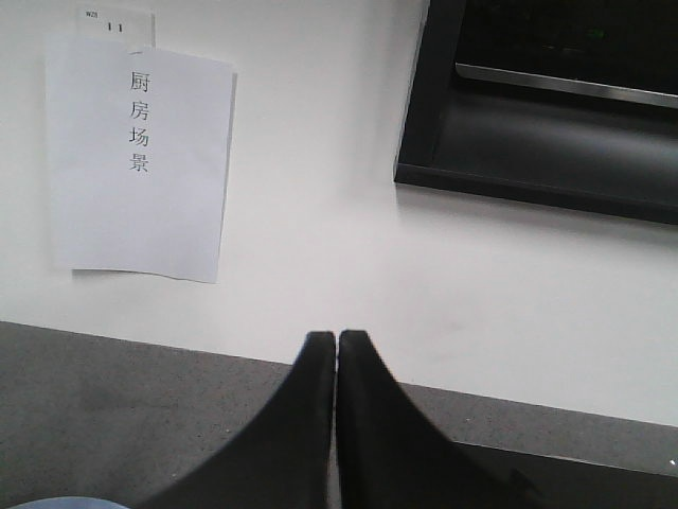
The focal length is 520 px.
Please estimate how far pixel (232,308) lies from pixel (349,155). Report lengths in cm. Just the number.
27
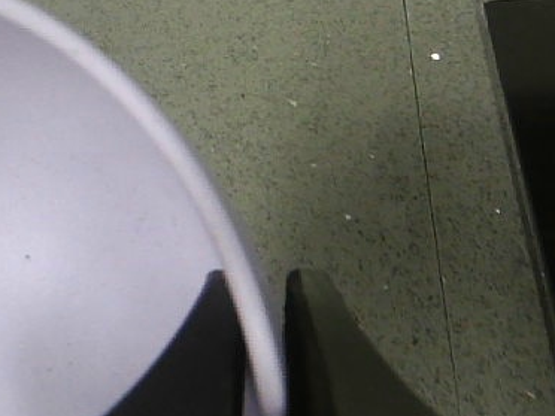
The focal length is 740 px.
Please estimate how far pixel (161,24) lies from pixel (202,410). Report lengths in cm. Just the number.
58
